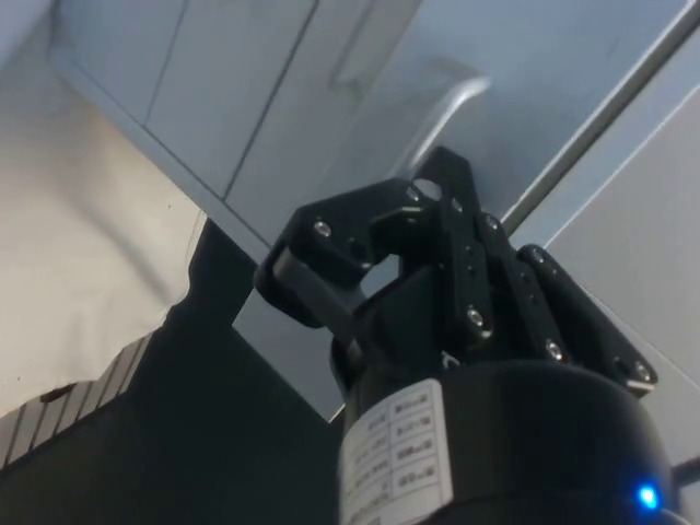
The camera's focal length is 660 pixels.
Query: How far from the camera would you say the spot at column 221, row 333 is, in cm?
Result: 117.7 cm
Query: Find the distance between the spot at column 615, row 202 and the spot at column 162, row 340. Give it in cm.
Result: 80.5 cm
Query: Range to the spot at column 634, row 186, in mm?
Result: 1137 mm
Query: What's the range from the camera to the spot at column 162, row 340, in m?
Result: 1.085 m
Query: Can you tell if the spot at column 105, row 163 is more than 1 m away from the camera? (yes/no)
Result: no
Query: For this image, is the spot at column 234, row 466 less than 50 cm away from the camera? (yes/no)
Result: no
